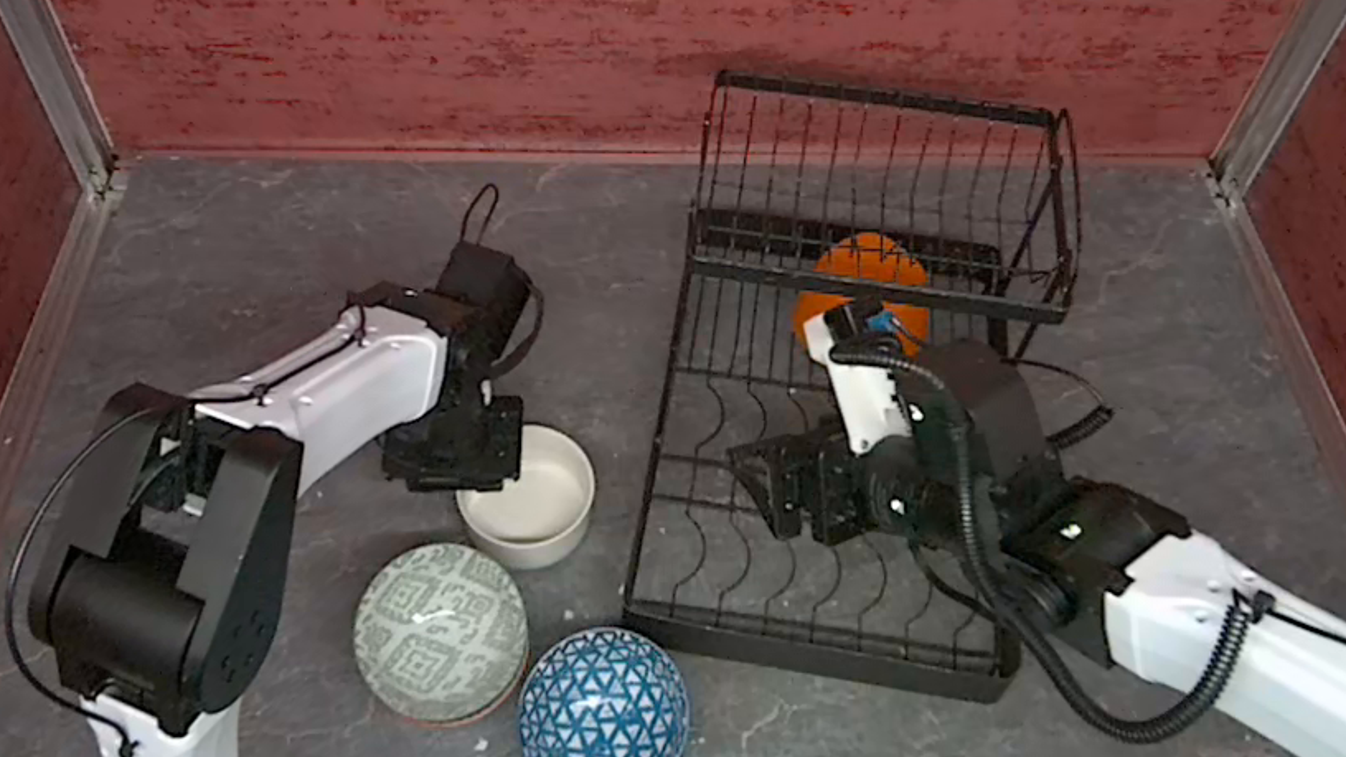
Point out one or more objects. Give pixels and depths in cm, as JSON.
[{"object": "green patterned ceramic bowl", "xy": [444, 632], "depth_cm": 87.0}, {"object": "blue patterned ceramic bowl", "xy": [604, 716], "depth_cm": 84.5}]
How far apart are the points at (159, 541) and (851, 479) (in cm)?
40.4
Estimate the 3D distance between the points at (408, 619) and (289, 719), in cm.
11.6
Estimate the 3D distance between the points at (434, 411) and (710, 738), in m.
0.34
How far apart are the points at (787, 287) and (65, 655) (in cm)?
51.0
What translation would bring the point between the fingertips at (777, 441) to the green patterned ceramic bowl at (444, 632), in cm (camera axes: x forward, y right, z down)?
3.3, -23.8, 14.4
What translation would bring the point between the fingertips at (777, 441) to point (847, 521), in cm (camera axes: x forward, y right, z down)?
-9.3, 3.1, 3.7
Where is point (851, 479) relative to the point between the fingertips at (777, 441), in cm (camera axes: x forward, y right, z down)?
-10.0, 3.2, 0.9
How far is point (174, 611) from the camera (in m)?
0.51
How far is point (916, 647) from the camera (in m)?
0.89
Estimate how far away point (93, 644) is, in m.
0.52
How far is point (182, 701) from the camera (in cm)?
52.0
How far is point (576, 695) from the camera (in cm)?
84.6
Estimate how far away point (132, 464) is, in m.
0.53
